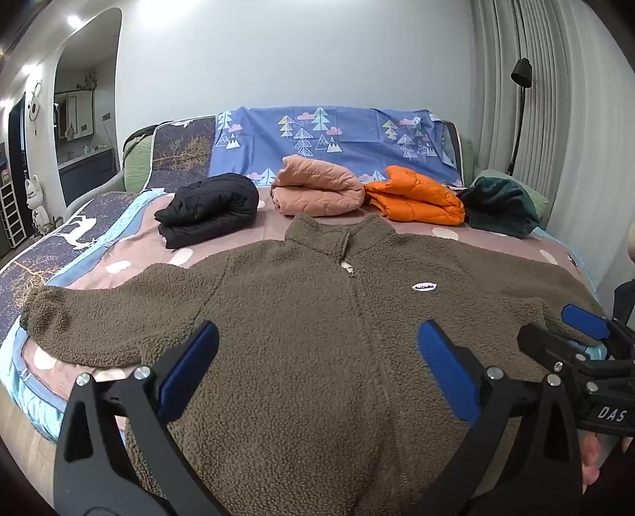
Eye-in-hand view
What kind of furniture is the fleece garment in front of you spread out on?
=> It is spread out on a bed.
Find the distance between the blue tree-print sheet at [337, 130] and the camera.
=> about 1234 mm
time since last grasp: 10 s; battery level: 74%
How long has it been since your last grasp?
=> 10 seconds
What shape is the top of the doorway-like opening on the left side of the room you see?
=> It is a rounded arch.
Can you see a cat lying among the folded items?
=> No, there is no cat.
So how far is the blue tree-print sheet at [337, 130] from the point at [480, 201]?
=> about 932 mm
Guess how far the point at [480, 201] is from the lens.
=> about 556 mm
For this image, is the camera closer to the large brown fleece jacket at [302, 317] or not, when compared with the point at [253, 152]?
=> yes
